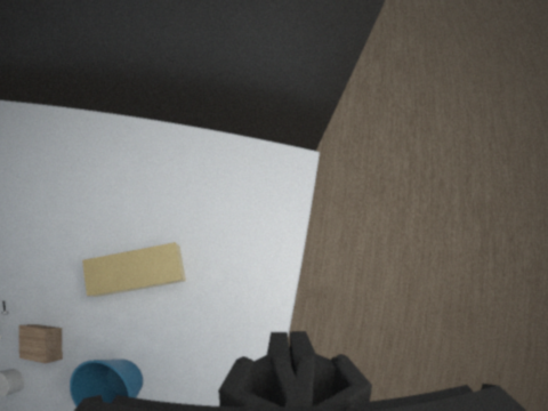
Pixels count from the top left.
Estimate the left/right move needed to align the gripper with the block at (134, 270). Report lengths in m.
Left 0.180 m.

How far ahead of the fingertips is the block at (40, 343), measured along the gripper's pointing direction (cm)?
17.0 cm.

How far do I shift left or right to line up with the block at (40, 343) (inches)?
Left 12.1 in.

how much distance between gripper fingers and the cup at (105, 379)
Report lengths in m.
0.345 m.

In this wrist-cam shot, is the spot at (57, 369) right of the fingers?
Nope.

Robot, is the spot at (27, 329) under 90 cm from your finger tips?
Yep.

